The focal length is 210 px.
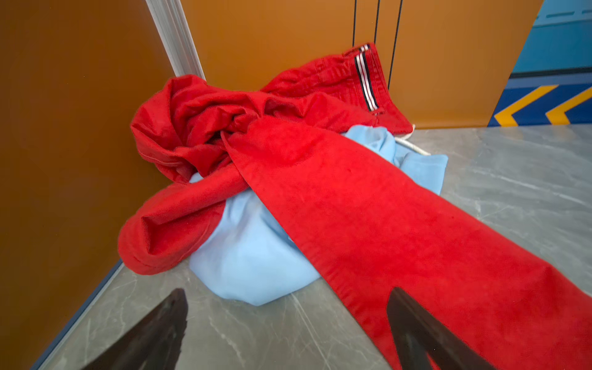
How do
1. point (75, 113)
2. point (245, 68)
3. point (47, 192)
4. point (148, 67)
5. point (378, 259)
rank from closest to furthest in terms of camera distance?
point (378, 259) → point (47, 192) → point (75, 113) → point (148, 67) → point (245, 68)

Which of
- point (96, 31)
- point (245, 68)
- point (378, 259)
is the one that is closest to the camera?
point (378, 259)

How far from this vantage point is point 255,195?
24.9cm

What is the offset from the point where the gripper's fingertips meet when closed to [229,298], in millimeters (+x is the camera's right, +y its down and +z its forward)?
(-56, 50, 98)

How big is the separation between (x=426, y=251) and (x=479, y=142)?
294mm

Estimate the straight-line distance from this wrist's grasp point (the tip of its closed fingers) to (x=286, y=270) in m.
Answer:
0.117

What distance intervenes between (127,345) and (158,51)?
476mm

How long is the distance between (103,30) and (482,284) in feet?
1.776

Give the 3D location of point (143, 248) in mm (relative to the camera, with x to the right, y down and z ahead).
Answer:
(-141, 59, 197)

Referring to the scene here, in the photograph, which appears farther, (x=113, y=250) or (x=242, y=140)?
(x=113, y=250)

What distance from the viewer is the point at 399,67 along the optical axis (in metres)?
0.400

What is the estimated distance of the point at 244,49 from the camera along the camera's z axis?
0.428m

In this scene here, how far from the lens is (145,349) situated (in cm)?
6.7

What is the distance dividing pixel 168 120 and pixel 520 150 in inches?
21.44

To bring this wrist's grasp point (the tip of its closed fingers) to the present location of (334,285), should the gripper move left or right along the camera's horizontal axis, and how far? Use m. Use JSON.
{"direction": "right", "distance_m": 0.044}

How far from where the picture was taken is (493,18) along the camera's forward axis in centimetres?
33.7

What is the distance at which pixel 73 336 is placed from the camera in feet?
0.675

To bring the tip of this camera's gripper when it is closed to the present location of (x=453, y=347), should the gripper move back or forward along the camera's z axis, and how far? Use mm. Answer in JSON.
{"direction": "back", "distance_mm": 33}

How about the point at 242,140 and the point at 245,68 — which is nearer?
the point at 242,140

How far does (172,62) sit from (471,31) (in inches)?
21.84

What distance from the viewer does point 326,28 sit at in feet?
1.256

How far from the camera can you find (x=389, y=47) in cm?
38.4

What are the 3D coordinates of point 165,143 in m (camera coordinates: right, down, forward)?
(-0.172, -0.050, 0.283)

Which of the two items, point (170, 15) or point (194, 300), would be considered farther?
point (170, 15)

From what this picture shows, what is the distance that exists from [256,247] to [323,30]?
0.383 m

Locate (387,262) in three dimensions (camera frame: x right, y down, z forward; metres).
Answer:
(0.092, 0.071, 0.197)

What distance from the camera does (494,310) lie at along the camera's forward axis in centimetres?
17.0
